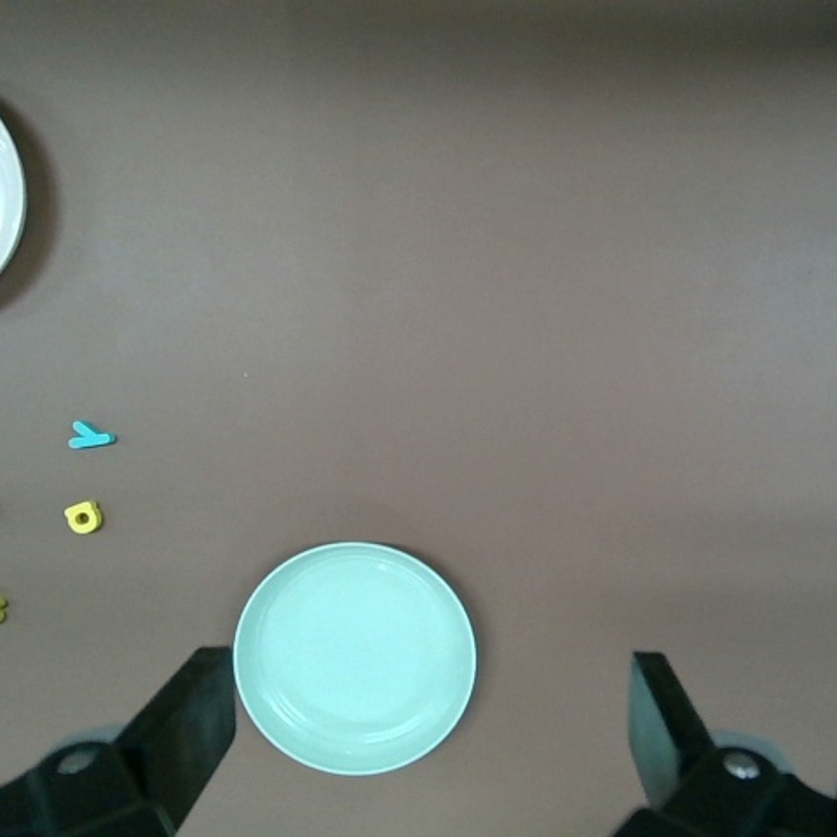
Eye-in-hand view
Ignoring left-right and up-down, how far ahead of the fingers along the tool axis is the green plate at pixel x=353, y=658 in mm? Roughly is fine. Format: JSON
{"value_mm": 386}
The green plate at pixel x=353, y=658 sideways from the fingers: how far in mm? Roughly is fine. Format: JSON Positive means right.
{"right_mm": -94}
